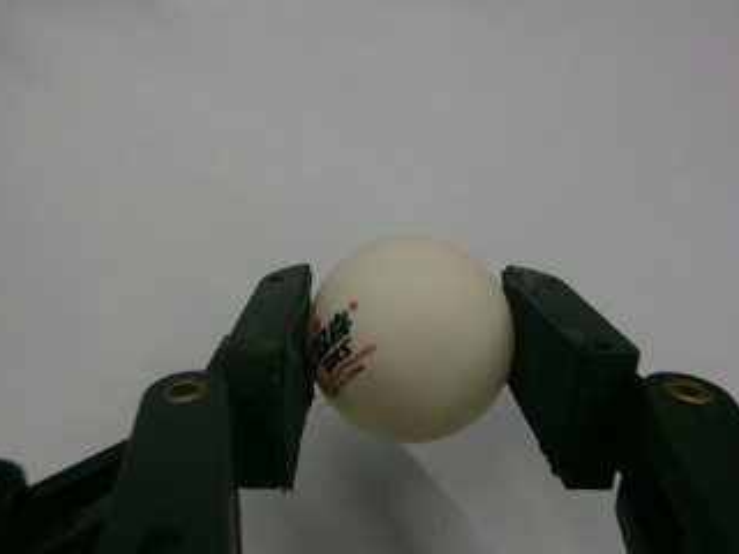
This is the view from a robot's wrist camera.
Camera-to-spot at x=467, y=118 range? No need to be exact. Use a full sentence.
The spot at x=467, y=118 lies at roughly 22 centimetres from the camera.
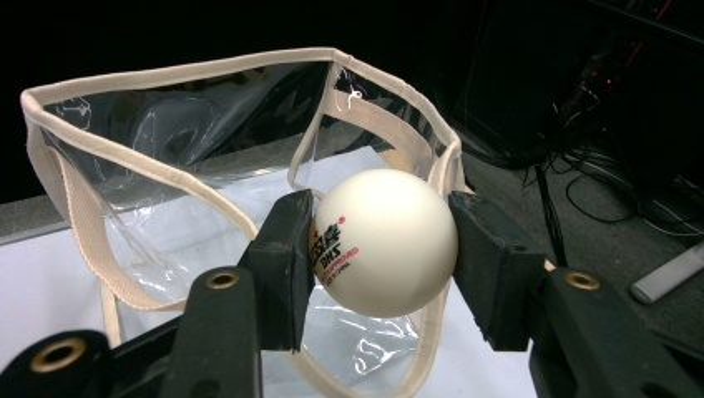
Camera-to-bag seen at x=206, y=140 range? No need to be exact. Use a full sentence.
The bag seen at x=206, y=140 lies at roughly 30 centimetres from the camera.
